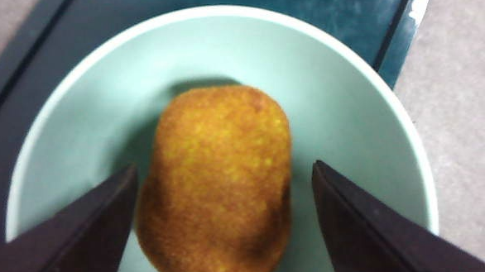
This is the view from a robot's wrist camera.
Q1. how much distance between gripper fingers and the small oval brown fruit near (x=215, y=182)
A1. roughly 0.010 m

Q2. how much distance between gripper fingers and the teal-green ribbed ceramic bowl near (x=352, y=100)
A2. roughly 0.048 m

